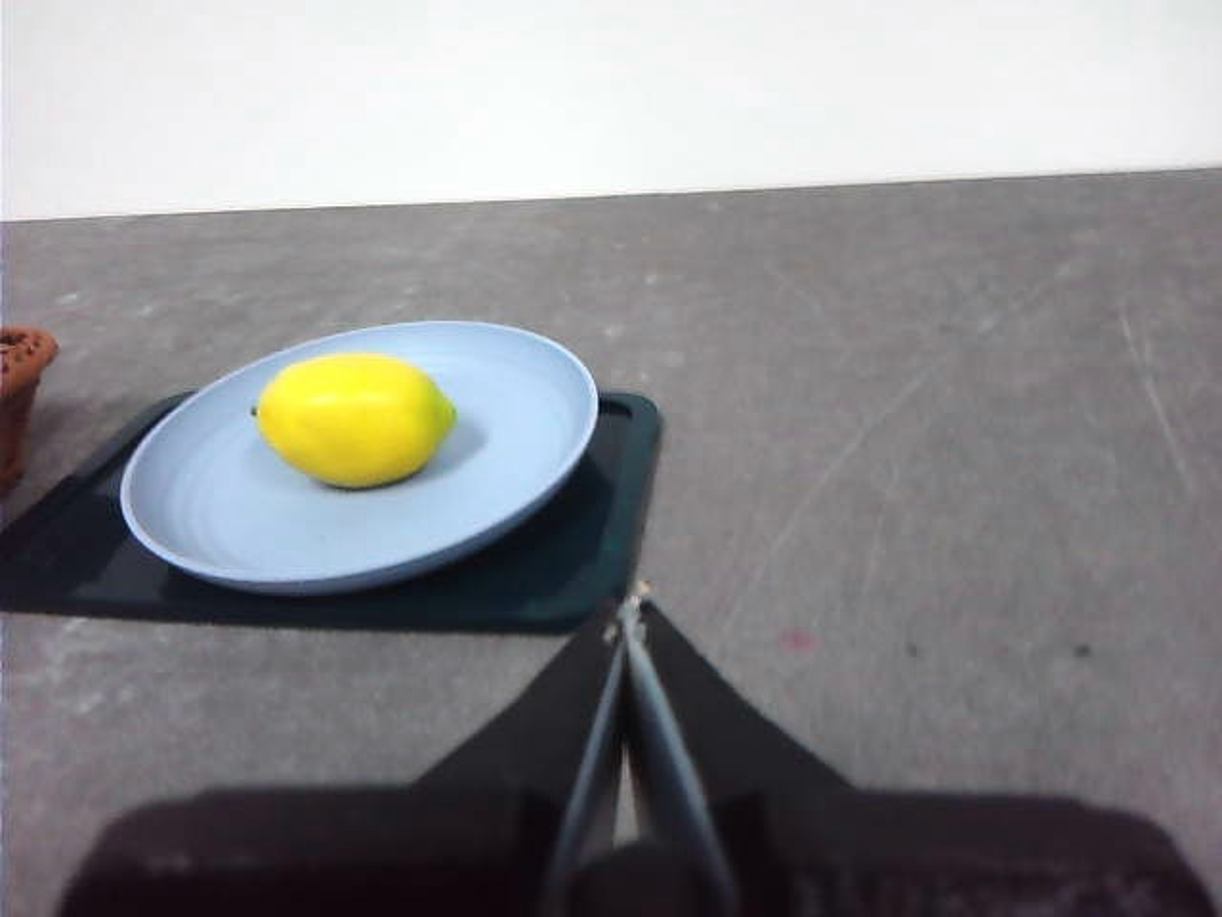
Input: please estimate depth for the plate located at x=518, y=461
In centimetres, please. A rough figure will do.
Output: Approximately 38 cm
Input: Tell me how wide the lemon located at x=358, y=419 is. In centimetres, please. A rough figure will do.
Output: Approximately 8 cm
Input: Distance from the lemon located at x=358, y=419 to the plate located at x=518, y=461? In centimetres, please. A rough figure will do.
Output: Approximately 7 cm
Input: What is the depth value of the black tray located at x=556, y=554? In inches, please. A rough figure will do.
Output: Approximately 13 in
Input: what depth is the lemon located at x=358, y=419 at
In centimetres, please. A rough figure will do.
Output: Approximately 34 cm
